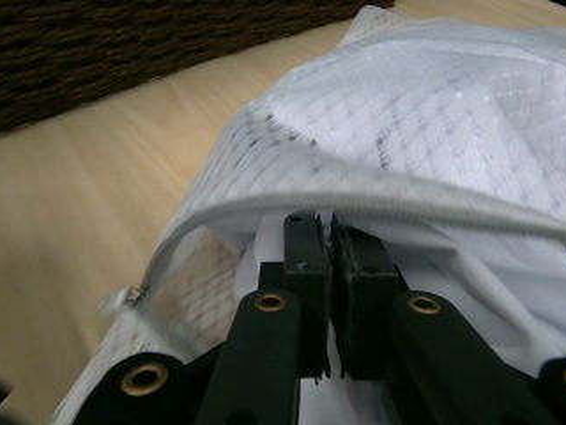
the surface at 435,211/the surface at 64,243 closer to camera: surface at 435,211
foreground pick, the surface at 25,94 vs the surface at 89,293: surface at 89,293
the surface at 62,64 depth (from camera) (cm): 21.8
the surface at 7,139 distance from viewpoint (cm): 22.4
the surface at 198,117 distance to camera (cm): 23.8
straight-line distance the surface at 89,293 to the surface at 7,139 (cm): 12.4
the surface at 435,211 / the surface at 64,243 distance (cm): 16.8
